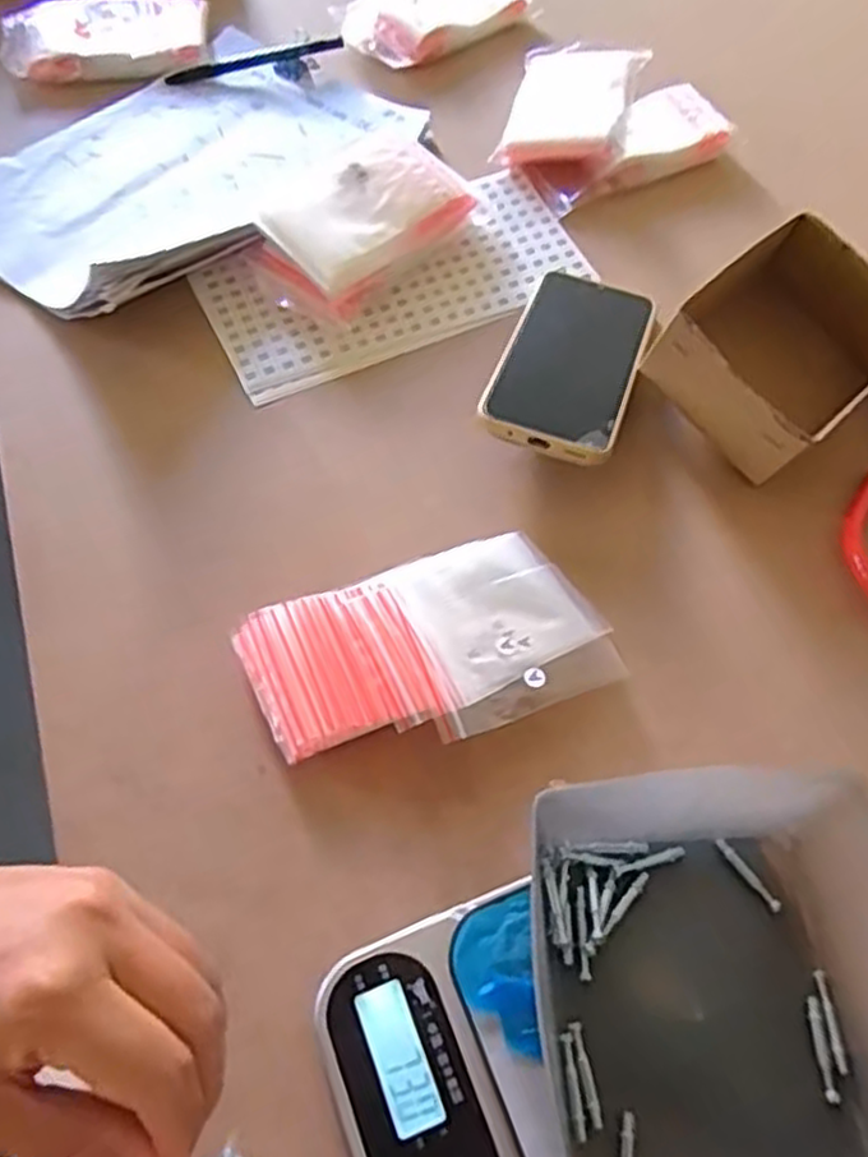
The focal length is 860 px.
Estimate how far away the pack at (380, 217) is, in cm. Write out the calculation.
Edges: (279, 283), (434, 155)
True size ≈ 13.3 cm
Size in the image = √((434 - 279)² + (283 - 155)²) = 201 px
Depth = focal length × true size / size in the image = 860 × 13.3 / 201 = 56.9 cm
